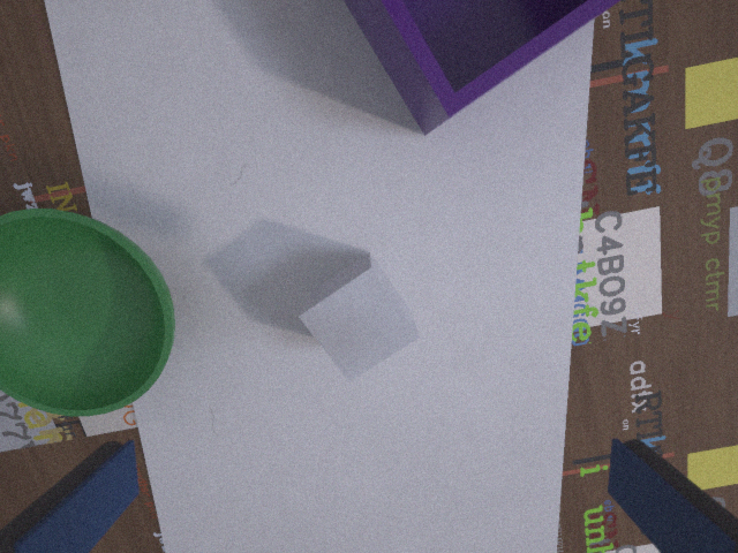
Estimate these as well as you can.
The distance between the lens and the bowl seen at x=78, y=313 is 17.5 cm.
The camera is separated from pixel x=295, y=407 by 19.2 cm.
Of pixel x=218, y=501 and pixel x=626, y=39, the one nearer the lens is pixel x=626, y=39.
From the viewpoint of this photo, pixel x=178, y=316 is 18.0 cm away.
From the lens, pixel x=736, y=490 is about 20.9 cm away.
